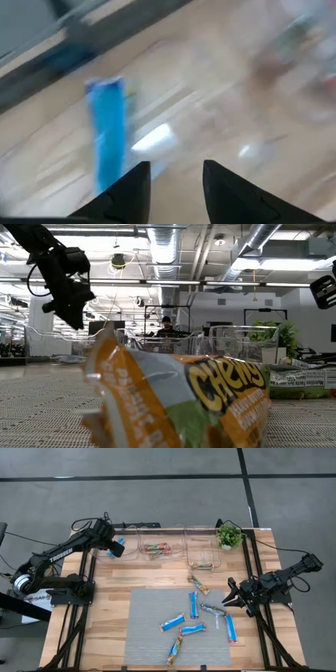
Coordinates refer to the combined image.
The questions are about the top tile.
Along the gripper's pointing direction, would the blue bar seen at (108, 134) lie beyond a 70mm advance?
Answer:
yes
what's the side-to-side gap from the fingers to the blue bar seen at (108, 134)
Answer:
left: 53mm
